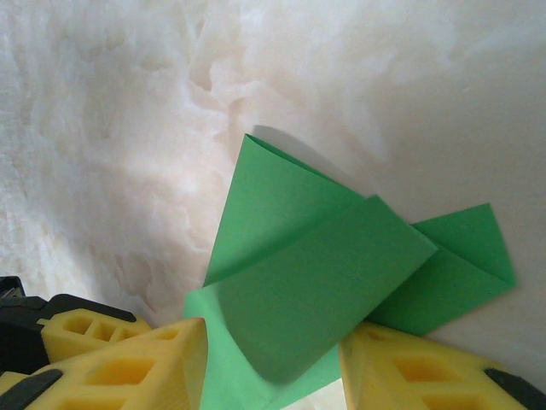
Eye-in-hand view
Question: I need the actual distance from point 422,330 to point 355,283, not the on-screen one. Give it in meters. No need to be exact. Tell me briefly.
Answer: Somewhere around 0.02 m.

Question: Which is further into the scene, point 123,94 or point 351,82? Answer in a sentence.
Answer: I'd go with point 123,94.

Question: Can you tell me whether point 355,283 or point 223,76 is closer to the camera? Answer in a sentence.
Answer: The closer one is point 355,283.

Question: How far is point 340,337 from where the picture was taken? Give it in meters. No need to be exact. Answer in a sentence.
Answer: It's roughly 0.08 m from the lens.

